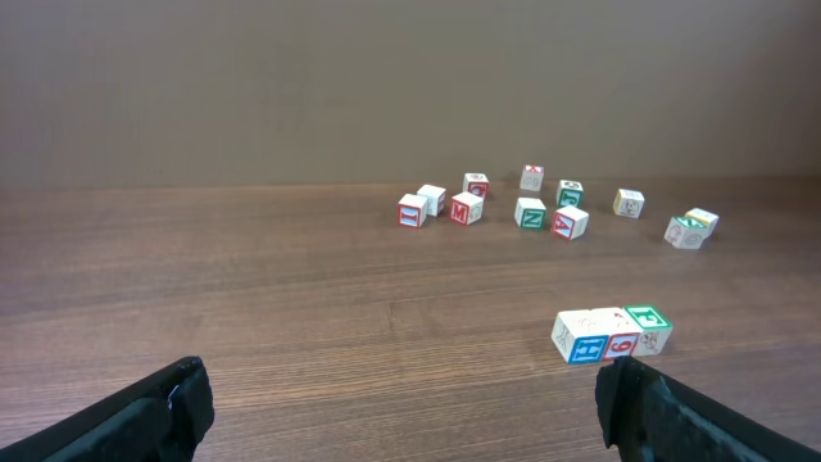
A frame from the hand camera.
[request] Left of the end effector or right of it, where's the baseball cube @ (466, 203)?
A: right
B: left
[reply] A
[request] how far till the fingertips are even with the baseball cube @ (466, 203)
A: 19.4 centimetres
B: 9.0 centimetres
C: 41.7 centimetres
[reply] C
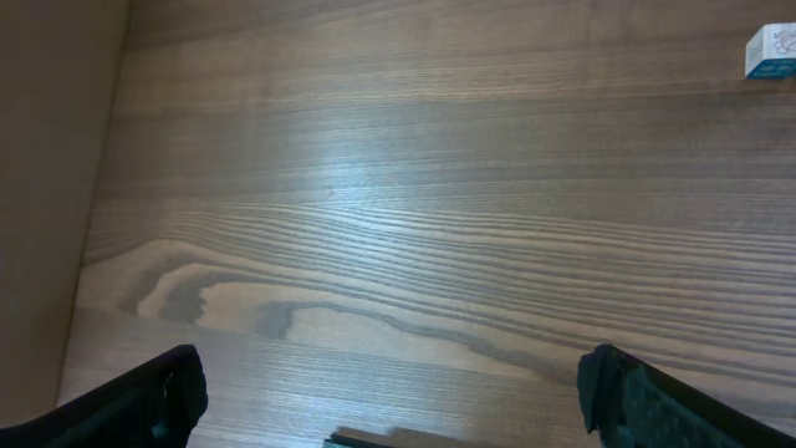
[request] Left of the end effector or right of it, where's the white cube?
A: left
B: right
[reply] B
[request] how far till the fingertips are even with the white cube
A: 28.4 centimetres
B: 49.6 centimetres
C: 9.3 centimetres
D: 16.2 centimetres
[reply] A
